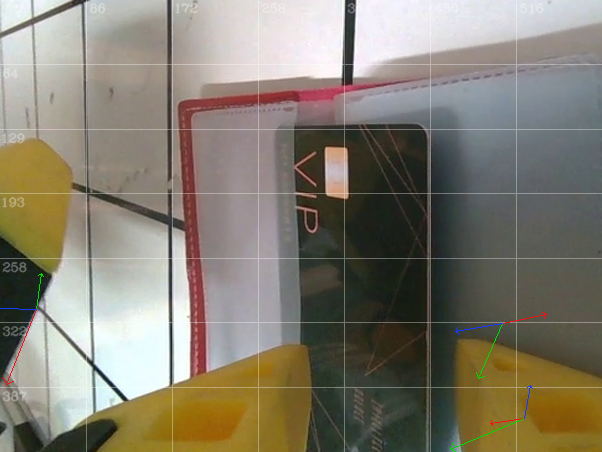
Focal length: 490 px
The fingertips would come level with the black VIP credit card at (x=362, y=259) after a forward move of 1.9 cm.
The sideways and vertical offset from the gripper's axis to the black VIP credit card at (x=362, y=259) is 0.4 cm to the left and 1.2 cm up.
